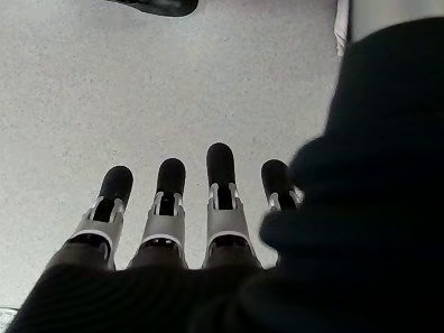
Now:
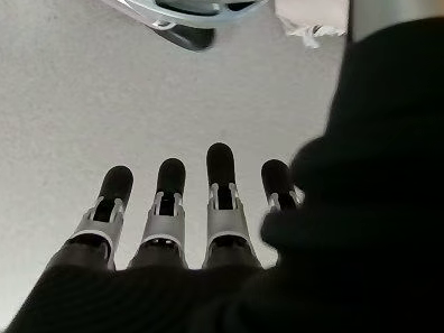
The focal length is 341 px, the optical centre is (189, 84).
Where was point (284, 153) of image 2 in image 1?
hidden
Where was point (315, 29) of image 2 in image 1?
hidden
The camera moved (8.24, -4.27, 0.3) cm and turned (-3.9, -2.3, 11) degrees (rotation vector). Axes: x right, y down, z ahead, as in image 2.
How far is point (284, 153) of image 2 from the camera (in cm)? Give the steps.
Same point in image 1: hidden, so can't triangulate
Depth: about 59.3 cm
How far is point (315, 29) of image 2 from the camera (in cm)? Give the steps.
Same point in image 1: hidden, so can't triangulate
Depth: about 52.7 cm
